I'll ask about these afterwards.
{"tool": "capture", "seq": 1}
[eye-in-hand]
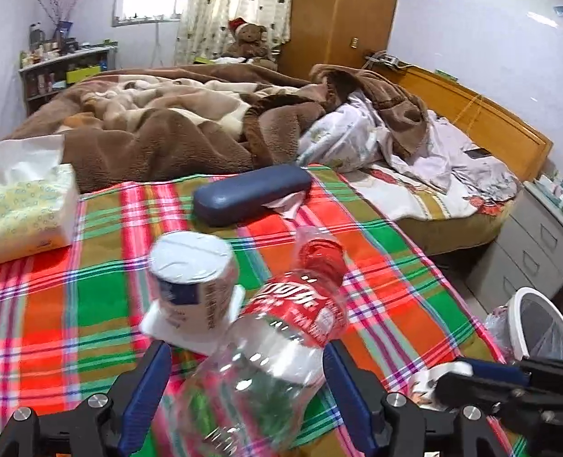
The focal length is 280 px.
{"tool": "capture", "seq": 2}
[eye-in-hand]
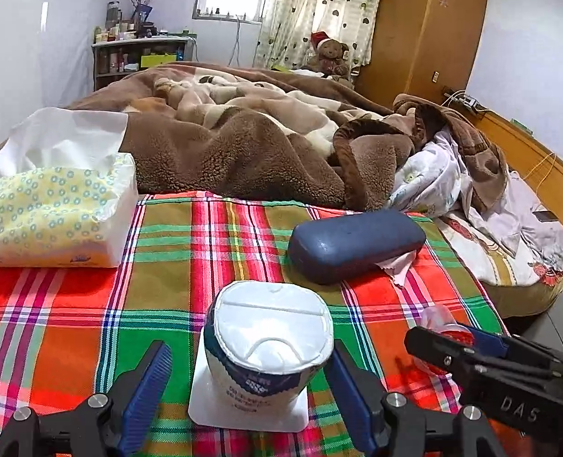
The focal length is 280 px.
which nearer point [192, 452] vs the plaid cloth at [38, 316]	Point [192, 452]
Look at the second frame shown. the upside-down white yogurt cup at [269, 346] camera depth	9 centimeters
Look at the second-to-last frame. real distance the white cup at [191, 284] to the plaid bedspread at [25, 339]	14 centimeters
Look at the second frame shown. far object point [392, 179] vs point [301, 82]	Point [301, 82]
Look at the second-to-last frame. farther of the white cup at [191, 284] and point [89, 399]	The white cup at [191, 284]
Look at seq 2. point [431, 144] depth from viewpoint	71 centimeters
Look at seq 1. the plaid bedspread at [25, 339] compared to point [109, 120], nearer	The plaid bedspread at [25, 339]
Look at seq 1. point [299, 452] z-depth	12 centimeters
